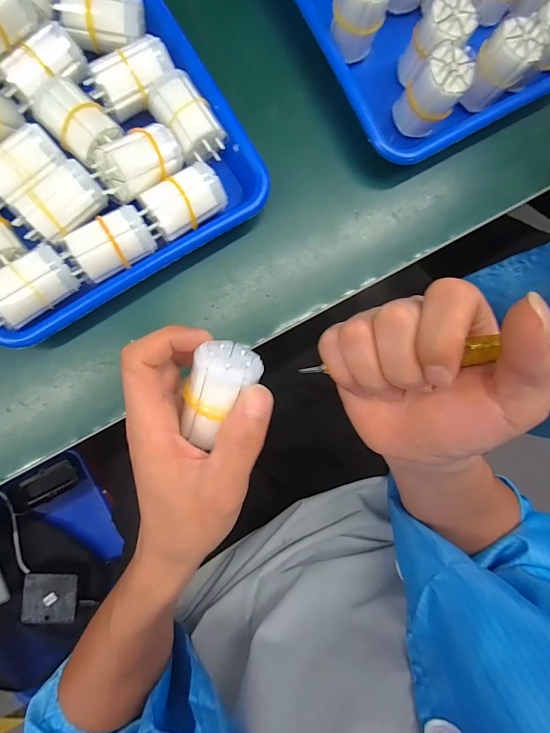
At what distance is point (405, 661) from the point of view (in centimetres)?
26.8

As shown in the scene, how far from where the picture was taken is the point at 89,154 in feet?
0.840

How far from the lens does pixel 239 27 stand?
0.316 m

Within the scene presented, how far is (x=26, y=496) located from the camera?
1.936ft

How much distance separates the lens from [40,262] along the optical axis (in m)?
0.250

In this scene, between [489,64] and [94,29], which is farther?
[489,64]

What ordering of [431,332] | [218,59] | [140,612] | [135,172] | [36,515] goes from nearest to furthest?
[431,332]
[140,612]
[135,172]
[218,59]
[36,515]

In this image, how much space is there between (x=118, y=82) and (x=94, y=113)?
30mm

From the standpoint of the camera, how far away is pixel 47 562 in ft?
1.947

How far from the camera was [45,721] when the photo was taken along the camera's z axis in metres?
0.274

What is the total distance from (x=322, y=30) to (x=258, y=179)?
13.4 centimetres

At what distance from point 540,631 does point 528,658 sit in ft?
0.053

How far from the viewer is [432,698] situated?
9.21 inches

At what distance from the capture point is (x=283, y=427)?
46.1cm

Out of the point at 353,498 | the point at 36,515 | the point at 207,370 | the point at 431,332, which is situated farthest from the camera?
the point at 36,515

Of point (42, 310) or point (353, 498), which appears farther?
point (353, 498)

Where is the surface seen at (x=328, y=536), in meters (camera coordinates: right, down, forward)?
(0.056, 0.182, 0.403)

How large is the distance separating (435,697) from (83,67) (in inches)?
19.47

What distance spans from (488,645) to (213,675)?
237 mm

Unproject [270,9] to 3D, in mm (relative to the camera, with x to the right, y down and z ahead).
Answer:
(-5, -316, 319)

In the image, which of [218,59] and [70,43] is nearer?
[70,43]

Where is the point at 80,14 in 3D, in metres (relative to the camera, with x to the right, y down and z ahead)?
(-0.145, -0.263, 0.261)

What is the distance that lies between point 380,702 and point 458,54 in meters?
0.448
